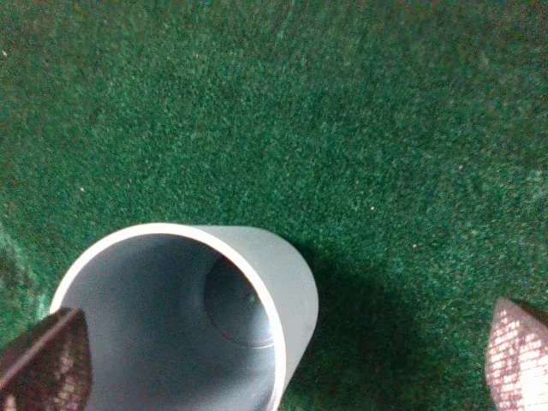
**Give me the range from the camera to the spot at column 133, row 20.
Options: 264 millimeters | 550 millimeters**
264 millimeters

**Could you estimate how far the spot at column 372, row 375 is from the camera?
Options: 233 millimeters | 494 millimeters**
233 millimeters

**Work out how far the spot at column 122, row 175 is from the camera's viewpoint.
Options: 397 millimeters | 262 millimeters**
262 millimeters

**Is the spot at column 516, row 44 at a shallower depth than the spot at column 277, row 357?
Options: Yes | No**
No

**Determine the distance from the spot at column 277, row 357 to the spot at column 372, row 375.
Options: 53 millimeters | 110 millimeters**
110 millimeters

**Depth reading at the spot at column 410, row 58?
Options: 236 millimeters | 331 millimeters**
236 millimeters

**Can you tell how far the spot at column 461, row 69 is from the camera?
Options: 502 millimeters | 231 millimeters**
231 millimeters

